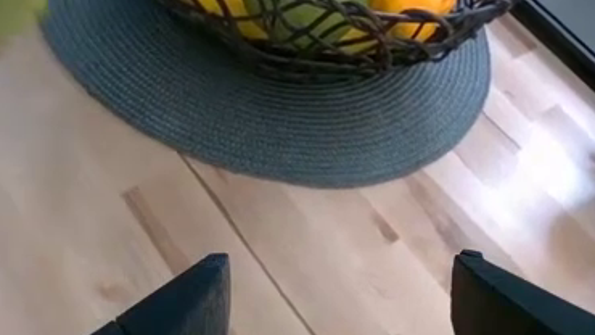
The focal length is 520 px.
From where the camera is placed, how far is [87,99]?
0.341 meters

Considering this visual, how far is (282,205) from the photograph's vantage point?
1.075 ft

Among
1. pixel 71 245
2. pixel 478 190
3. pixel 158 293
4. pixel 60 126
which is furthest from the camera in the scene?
pixel 478 190

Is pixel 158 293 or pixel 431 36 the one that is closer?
pixel 158 293

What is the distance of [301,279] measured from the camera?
0.302 m

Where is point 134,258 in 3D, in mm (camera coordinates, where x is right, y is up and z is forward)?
(-90, -50, 287)

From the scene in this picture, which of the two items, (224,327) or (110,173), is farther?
(110,173)

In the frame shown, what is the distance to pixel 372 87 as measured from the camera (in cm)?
40.3

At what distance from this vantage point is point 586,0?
7.326 feet

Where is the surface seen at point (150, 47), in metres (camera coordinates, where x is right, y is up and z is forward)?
(-0.103, 0.084, 0.374)

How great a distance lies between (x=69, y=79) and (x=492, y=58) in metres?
0.344

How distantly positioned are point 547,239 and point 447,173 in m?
0.083

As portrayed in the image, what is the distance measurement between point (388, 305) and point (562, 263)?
5.39 inches

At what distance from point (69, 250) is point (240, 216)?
3.79 inches

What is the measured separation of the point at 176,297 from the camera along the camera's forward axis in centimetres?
8.3

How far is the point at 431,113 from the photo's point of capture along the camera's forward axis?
1.322ft

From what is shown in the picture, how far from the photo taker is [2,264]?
0.270m

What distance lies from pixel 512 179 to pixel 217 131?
21.7 cm

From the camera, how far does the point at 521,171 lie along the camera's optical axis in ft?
1.290

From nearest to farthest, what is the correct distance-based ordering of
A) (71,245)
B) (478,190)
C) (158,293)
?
(158,293) → (71,245) → (478,190)

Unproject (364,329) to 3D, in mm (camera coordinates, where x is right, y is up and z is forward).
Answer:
(38, -92, 293)

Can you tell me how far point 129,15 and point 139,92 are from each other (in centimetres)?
7.4
